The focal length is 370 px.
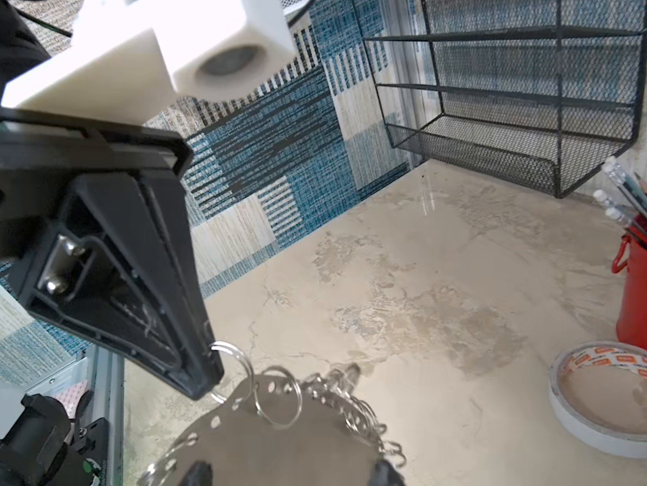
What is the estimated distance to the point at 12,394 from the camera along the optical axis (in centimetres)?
36.0

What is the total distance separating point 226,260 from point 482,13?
0.583m

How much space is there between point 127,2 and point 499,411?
401 millimetres

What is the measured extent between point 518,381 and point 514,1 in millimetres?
470

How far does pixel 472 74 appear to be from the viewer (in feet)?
2.135

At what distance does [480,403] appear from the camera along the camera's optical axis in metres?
0.371

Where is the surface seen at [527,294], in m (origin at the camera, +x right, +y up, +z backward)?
(0.240, -0.059, -0.457)

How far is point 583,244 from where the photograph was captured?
19.36 inches

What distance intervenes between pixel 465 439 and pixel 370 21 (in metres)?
0.669

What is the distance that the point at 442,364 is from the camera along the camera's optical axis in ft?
1.367

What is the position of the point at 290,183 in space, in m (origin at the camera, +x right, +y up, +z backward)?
(-0.072, 0.112, -0.759)

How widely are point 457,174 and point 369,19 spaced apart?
31.3cm

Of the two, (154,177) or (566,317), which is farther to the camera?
(566,317)

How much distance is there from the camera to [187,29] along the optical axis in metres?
0.095

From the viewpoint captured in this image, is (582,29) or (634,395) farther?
(582,29)

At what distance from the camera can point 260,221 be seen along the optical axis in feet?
2.487

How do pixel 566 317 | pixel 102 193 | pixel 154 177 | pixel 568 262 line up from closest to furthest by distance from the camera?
pixel 102 193
pixel 154 177
pixel 566 317
pixel 568 262

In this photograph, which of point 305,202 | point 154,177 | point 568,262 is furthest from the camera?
point 305,202

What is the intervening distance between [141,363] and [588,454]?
358mm

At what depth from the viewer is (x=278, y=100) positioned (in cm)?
69.2

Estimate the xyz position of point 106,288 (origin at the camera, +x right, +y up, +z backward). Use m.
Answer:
(-0.090, -0.018, -0.142)

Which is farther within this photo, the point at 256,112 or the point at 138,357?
the point at 256,112

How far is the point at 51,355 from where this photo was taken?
25.91 inches
